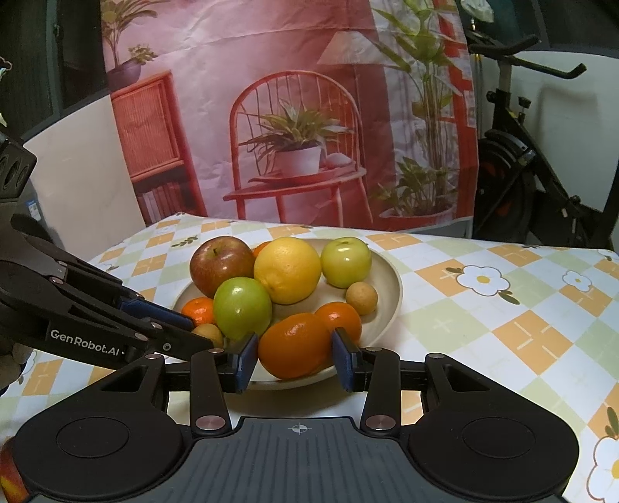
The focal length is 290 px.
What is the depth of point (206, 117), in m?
0.729
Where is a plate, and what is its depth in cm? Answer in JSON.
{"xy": [383, 276], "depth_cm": 24.4}
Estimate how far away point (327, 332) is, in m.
0.141
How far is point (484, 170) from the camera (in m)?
0.970
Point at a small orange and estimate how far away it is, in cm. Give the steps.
Position in the image: (336, 315)
Opposite edges: (318, 309), (362, 327)
Apparent size = sqrt((362 - 318)^2 + (327 - 309)^2) = 48 px
Actual size: about 3.2 cm
Distance from the camera = focal length * actual size / apparent size = 290 * 3.2 / 48 = 19.3 cm
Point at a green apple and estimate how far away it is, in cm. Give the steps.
Position in the image: (241, 303)
Opposite edges: (213, 312), (271, 302)
Apparent size = sqrt((271 - 213)^2 + (312 - 302)^2) = 59 px
Actual size: about 4.4 cm
Distance from the camera = focal length * actual size / apparent size = 290 * 4.4 / 59 = 21.6 cm
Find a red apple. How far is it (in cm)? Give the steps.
Position in the image: (224, 257)
Opposite edges: (191, 278), (250, 249)
Apparent size = sqrt((250 - 191)^2 + (278 - 249)^2) = 66 px
Actual size: about 6.0 cm
Distance from the camera = focal length * actual size / apparent size = 290 * 6.0 / 66 = 26.4 cm
